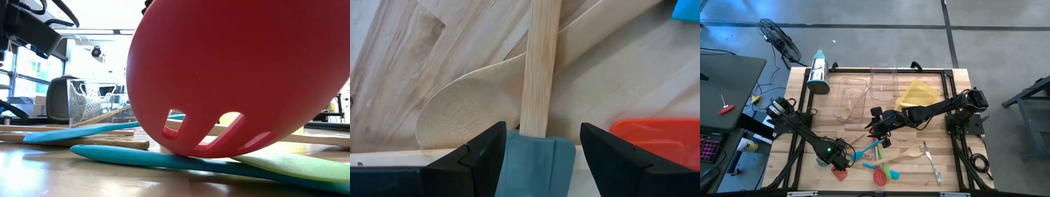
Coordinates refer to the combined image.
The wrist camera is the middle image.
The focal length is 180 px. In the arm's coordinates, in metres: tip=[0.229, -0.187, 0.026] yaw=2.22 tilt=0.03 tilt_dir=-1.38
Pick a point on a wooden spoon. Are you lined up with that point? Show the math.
Wooden spoon: at (470, 104)
Where the gripper would land: (541, 125)
Offset right in the picture ~ -0.054 m
Offset up in the picture ~ 0.006 m
Picture right, in the arm's axes = (cos(yaw), sin(yaw)) = (cos(2.22), sin(2.22)) = (-0.605, 0.797)
Picture up, in the arm's axes = (-sin(yaw), cos(yaw)) = (-0.797, -0.605)
Move = offset right * picture right + offset up * picture up = -0.054 * (-0.605, 0.797) + 0.006 * (-0.797, -0.605) = (0.028, -0.047) m
Goal = tip + move = (0.229, -0.187) + (0.028, -0.047) = (0.257, -0.234) m
Length of the move = sqrt(0.028**2 + (-0.047)**2) = 0.055 m
Lined up (within 0.02 m)? 0.055 >= 0.02, so no
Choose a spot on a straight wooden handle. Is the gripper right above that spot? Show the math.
Straight wooden handle: at (539, 66)
Where the gripper would land: (541, 125)
Offset right in the picture ~ -0.002 m
Offset up in the picture ~ 0.038 m
Picture right, in the arm's axes = (cos(yaw), sin(yaw)) = (cos(2.22), sin(2.22)) = (-0.605, 0.797)
Picture up, in the arm's axes = (-sin(yaw), cos(yaw)) = (-0.797, -0.605)
Move = offset right * picture right + offset up * picture up = -0.002 * (-0.605, 0.797) + 0.038 * (-0.797, -0.605) = (-0.029, -0.025) m
Goal = tip + move = (0.229, -0.187) + (-0.029, -0.025) = (0.200, -0.212) m
Length of the move = sqrt((-0.029)**2 + (-0.025)**2) = 0.038 m
Lined up (within 0.02 m)? 0.038 >= 0.02, so no
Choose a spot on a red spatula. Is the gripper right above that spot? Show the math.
Red spatula: at (659, 136)
Where the gripper would land: (541, 125)
Offset right in the picture ~ 0.081 m
Offset up in the picture ~ -0.010 m
Picture right, in the arm's axes = (cos(yaw), sin(yaw)) = (cos(2.22), sin(2.22)) = (-0.605, 0.797)
Picture up, in the arm's axes = (-sin(yaw), cos(yaw)) = (-0.797, -0.605)
Move = offset right * picture right + offset up * picture up = 0.081 * (-0.605, 0.797) + (-0.010) * (-0.797, -0.605) = (-0.041, 0.071) m
Goal = tip + move = (0.229, -0.187) + (-0.041, 0.071) = (0.188, -0.116) m
Length of the move = sqrt((-0.041)**2 + 0.071**2) = 0.082 m
Lined up (within 0.02 m)? 0.082 >= 0.02, so no
